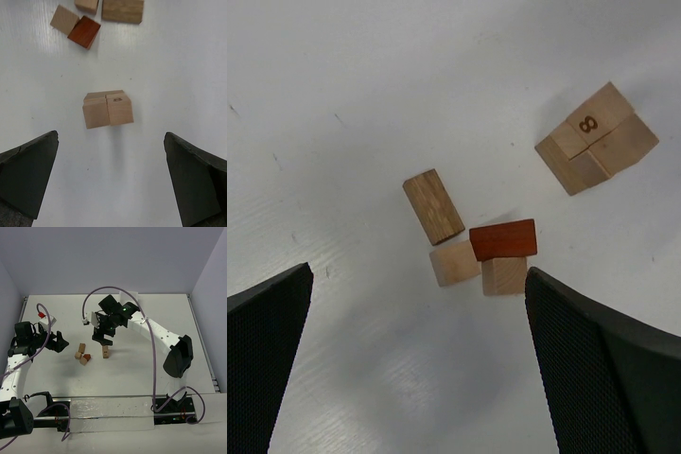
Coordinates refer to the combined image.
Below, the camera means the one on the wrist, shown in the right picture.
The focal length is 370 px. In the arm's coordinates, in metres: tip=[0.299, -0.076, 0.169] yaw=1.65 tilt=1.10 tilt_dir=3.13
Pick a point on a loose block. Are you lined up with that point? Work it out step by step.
Loose block: pixel (433, 206)
Going straight down, the gripper lands at: (391, 291)
Offset right in the picture: about 0.032 m
Offset up in the picture: about 0.071 m
Picture right, in the arm's axes = (cos(yaw), sin(yaw)) = (cos(1.65), sin(1.65)) = (-0.079, 0.997)
Picture up, in the arm's axes = (-sin(yaw), cos(yaw)) = (-0.997, -0.079)
Move = offset right * picture right + offset up * picture up = 0.032 * (-0.079, 0.997) + 0.071 * (-0.997, -0.079) = (-0.073, 0.026) m
New position = tip + move = (0.299, -0.076) + (-0.073, 0.026) = (0.226, -0.050) m
Distance to move = sqrt((-0.073)^2 + 0.026^2) = 0.077 m
Lined up (within 0.02 m)? 0.077 >= 0.02, so no
